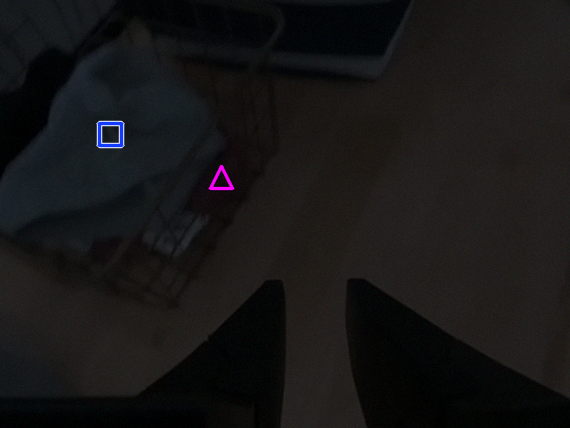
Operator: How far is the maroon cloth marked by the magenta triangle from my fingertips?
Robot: Around 0.261 m to the maroon cloth marked by the magenta triangle.
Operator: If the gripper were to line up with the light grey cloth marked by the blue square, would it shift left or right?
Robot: Left, no doubt.
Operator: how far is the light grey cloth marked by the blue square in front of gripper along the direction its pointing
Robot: 0.227 m more.
